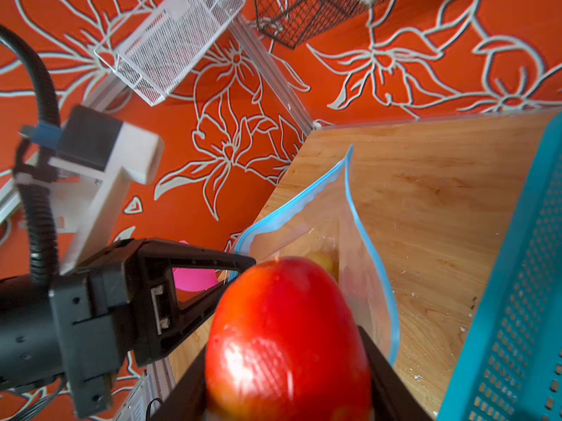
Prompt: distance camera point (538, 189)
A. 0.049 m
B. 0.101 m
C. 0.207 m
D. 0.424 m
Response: C

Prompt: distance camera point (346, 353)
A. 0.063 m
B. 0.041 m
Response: A

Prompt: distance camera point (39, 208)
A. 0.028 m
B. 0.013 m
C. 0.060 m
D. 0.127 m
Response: D

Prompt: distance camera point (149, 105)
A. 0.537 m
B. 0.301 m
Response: A

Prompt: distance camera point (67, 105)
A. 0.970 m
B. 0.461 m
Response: B

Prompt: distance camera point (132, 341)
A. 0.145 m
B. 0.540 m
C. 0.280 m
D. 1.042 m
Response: A

